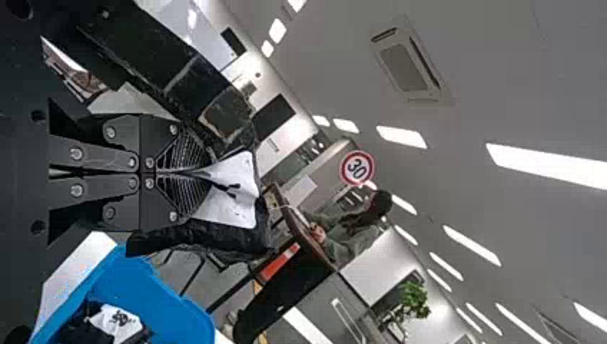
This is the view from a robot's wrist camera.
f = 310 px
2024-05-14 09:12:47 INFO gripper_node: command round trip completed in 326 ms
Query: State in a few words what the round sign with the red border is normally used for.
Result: Showing a speed limit
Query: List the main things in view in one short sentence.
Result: There is a black gripper, a blue bin, a person at a table, a round sign, a leafy plant, ceiling lights and a ceiling vent unit.
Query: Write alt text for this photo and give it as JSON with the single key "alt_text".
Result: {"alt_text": "Tilted view past a black gripper of an indoor room with a person at a table, a round sign and rows of ceiling lights"}
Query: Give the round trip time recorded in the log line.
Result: 326 ms
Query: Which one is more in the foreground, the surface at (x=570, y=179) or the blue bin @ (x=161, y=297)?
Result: The blue bin @ (x=161, y=297)
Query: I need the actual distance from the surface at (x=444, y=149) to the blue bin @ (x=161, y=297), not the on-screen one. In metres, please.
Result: About 3.66 meters
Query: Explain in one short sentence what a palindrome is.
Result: A palindrome is a word or phrase that reads the same forwards and backwards.
